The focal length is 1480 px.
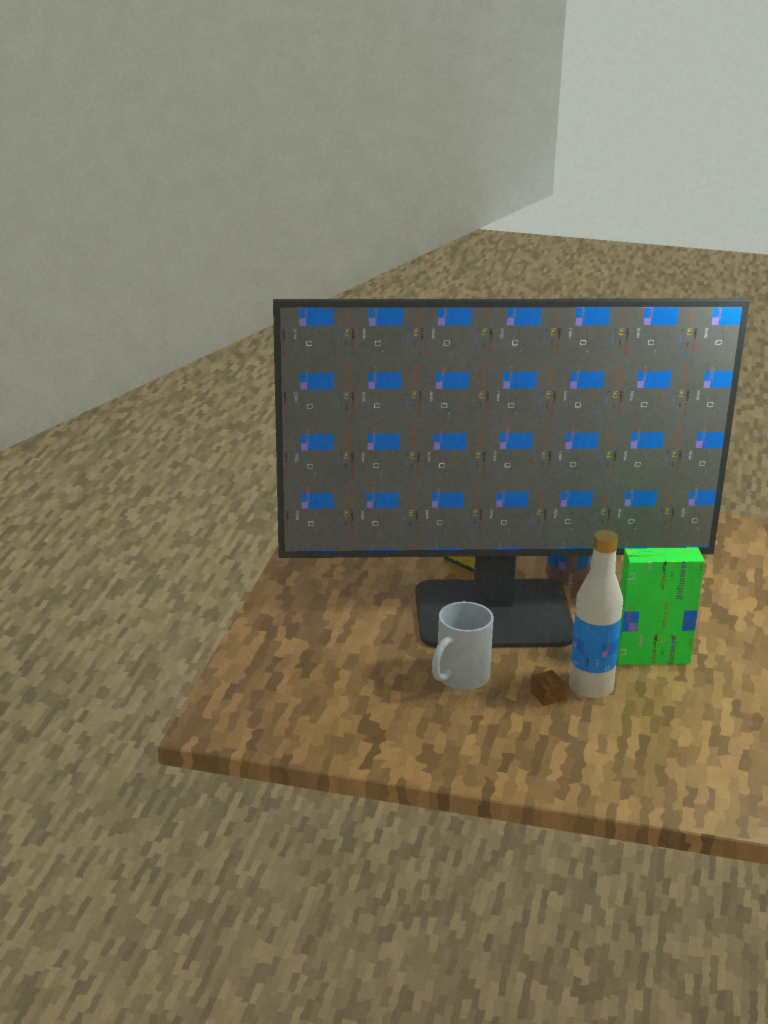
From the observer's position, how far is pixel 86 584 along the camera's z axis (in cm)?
392.7

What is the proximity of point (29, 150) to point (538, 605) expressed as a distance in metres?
2.801

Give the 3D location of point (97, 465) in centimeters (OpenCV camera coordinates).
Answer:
(-87.5, -14.2, 452.9)

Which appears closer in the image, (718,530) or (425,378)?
(425,378)

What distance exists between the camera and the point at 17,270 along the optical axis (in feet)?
14.575

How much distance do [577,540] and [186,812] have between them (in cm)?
139.3

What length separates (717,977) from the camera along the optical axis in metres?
2.753

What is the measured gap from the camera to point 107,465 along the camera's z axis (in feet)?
14.863

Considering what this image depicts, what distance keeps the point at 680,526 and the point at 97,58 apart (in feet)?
9.949

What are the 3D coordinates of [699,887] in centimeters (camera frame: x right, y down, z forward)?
(63.0, 75.0, 296.1)

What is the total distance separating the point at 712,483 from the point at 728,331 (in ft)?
0.737

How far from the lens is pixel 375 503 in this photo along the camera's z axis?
2.039m

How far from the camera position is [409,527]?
2.060 m

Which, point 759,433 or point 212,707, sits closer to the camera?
point 212,707

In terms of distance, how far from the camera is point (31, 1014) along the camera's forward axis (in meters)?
2.652

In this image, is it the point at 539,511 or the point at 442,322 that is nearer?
the point at 442,322

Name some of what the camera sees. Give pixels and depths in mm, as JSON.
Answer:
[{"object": "block", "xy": [548, 687], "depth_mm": 1942}, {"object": "mug", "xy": [463, 646], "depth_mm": 1946}]

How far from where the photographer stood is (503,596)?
213.3 centimetres
